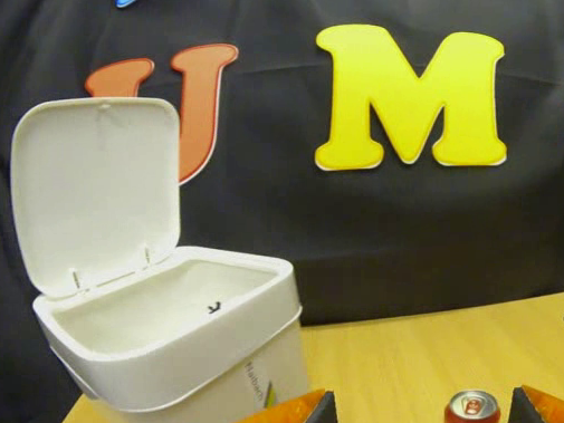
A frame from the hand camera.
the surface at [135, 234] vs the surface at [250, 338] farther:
The surface at [135, 234]
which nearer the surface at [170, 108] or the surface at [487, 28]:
The surface at [170, 108]
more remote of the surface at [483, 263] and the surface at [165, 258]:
The surface at [483, 263]
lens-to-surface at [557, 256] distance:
565 mm
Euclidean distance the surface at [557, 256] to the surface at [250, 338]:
670 mm
